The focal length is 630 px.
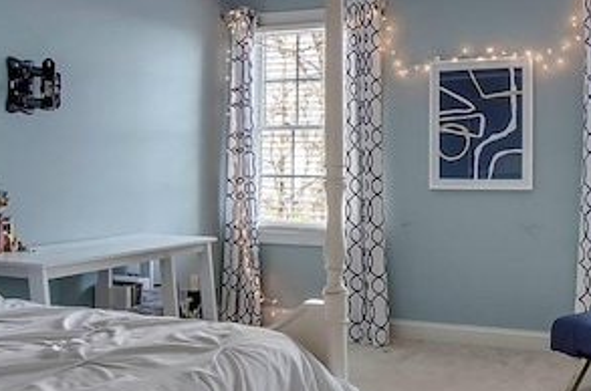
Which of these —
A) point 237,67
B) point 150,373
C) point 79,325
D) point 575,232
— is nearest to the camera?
point 150,373

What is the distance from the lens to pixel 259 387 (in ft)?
4.66

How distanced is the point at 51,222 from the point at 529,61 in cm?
276

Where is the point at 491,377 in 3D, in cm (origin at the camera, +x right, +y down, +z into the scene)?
(103, 96, 320)

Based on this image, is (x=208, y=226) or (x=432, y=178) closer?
(x=432, y=178)

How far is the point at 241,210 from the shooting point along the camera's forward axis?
4507mm

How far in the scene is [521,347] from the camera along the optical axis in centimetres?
366

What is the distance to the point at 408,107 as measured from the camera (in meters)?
4.01

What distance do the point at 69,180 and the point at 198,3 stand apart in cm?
156

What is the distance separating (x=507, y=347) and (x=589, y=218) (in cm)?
95

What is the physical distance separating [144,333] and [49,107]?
2036 millimetres

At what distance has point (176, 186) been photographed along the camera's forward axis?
431 centimetres

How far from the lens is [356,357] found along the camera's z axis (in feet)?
12.3

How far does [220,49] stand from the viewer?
4.62 meters

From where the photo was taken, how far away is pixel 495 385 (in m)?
3.08

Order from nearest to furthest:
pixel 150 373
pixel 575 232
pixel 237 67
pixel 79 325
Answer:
pixel 150 373 → pixel 79 325 → pixel 575 232 → pixel 237 67

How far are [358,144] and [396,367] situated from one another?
1.42 meters

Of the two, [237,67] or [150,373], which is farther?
[237,67]

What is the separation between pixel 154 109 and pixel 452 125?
6.06ft

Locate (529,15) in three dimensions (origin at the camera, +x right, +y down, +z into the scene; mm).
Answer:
(1423, -1105, 3594)

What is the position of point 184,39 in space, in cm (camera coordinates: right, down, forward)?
(-69, -103, 430)

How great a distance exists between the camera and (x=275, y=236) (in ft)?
14.8

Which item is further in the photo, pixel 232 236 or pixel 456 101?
pixel 232 236
